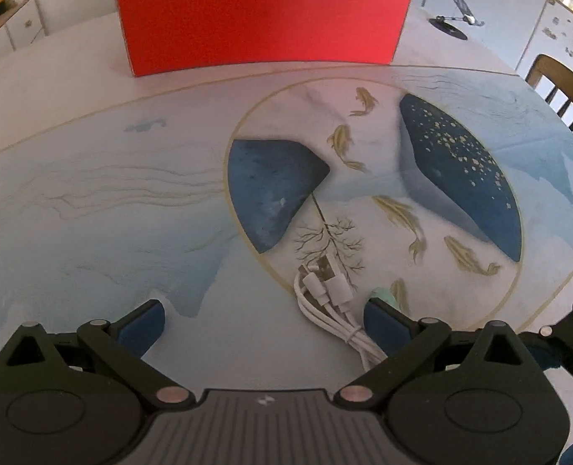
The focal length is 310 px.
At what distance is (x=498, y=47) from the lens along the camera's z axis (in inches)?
58.26

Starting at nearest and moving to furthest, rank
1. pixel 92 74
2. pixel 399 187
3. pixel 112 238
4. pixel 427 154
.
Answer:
pixel 112 238, pixel 399 187, pixel 427 154, pixel 92 74

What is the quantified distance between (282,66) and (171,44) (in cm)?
11.0

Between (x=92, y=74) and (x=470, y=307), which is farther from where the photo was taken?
(x=92, y=74)

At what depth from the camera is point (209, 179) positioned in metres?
0.197

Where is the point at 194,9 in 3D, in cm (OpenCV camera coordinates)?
(-7.6, -19.2, 20.9)

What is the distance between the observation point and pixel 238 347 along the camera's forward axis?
0.146 meters

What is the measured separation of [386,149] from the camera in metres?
0.230

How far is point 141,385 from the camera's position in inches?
2.39

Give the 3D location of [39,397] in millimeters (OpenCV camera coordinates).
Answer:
(-53, 37, 45)

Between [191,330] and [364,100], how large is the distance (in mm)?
237

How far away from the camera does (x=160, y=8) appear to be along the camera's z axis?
0.199m

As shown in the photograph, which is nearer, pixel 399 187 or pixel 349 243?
pixel 349 243

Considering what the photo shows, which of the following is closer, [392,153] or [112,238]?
[112,238]

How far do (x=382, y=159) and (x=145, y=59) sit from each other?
23.1 cm

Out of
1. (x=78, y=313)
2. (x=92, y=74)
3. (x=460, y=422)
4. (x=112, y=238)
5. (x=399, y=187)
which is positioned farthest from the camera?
(x=92, y=74)

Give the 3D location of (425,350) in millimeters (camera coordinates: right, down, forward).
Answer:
(39, 33, 77)

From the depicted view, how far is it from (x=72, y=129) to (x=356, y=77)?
0.897 ft

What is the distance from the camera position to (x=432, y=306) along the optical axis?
167 millimetres

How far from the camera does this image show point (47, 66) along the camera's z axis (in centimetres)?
27.3

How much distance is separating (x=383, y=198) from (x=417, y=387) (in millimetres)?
160

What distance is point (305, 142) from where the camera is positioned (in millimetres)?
224

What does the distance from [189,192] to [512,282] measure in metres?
0.234
